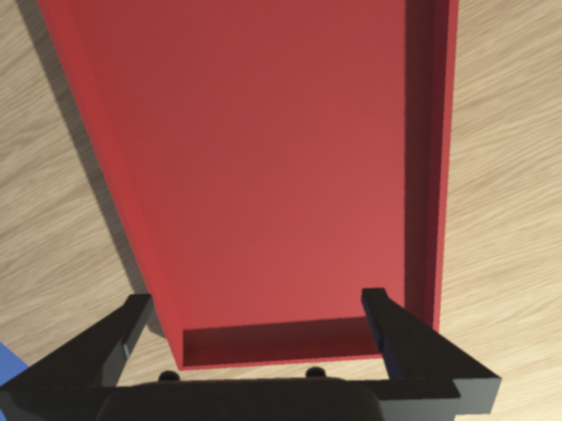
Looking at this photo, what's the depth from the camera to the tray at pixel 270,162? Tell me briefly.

It's about 22.9cm away.

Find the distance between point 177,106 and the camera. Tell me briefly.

21.7cm.

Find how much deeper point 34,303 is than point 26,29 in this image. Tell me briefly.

Looks like 9.2cm.

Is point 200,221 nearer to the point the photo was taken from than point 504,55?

No.

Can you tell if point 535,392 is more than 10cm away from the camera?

Yes.

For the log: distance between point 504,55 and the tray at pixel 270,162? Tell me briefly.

Around 15.2cm, point to point.

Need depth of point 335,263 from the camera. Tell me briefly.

26.1cm, roughly.

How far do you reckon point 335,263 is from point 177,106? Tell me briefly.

I'd say 15.8cm.

